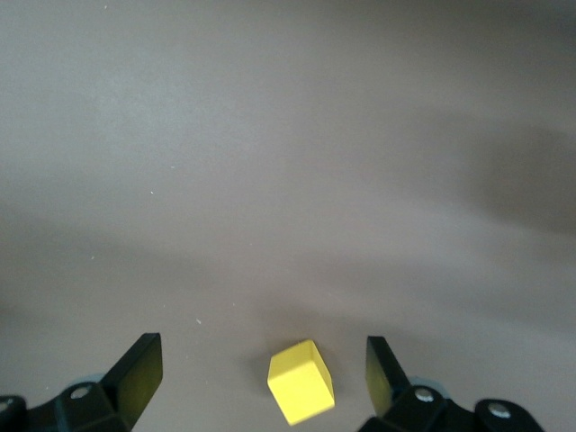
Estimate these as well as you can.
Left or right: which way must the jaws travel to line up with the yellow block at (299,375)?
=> Right
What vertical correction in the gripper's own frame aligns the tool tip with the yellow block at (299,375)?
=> Down 10.5 centimetres
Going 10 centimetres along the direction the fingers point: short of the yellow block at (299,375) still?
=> Yes
